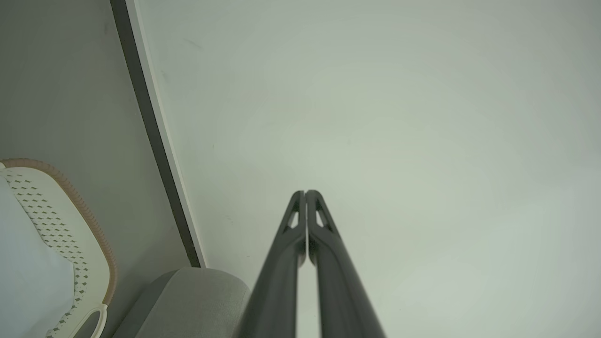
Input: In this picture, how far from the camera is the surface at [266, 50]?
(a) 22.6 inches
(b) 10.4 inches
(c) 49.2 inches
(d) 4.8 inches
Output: a
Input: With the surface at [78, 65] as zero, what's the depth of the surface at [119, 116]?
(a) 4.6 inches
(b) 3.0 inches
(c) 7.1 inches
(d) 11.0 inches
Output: a
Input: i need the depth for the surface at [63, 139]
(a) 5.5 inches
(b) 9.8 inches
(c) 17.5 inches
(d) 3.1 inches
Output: c
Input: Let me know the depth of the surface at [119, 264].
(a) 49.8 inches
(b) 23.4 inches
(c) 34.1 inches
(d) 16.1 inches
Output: b
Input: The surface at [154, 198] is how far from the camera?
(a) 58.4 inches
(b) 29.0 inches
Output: b
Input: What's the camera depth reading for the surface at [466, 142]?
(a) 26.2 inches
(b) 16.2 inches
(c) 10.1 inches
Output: a
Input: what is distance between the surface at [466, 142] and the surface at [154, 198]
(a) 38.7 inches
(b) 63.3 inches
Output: a
